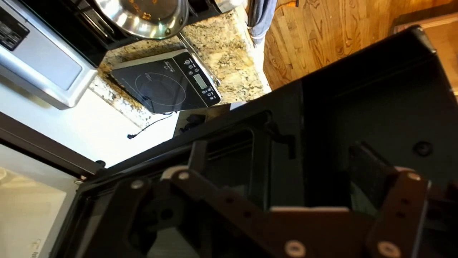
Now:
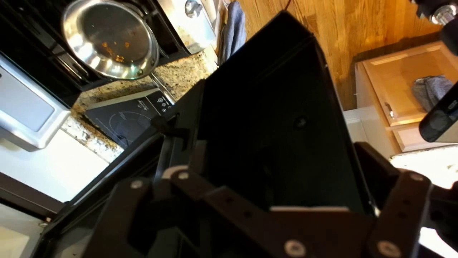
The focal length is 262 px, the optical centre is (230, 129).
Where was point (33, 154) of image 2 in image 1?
[63, 112]
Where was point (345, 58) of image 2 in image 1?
[384, 21]
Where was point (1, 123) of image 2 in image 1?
[34, 81]
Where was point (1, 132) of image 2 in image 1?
[34, 90]
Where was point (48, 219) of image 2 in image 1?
[82, 177]
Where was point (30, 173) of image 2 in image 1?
[62, 131]
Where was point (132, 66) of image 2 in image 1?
[160, 24]
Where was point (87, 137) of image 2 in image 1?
[113, 96]
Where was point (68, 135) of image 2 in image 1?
[95, 94]
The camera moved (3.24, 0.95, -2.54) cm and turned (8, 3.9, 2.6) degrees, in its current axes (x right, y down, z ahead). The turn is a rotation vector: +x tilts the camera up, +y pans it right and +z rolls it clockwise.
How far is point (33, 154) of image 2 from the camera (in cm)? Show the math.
In image 1: (63, 112)
Lens distortion: small
Without the rotation = (63, 112) rotated by (-8, -3.9, -2.6) degrees = (36, 157)
Disparity in x = 36 − 33 = 3 px, too small to triangulate
Depth by eye ≈ 93.2 cm
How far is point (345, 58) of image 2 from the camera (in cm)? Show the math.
In image 1: (384, 21)
Lens distortion: small
Without the rotation = (384, 21) rotated by (-8, -3.9, -2.6) degrees = (351, 59)
Disparity in x = 351 − 345 = 6 px, too small to triangulate
Depth by eye ≈ 200.9 cm
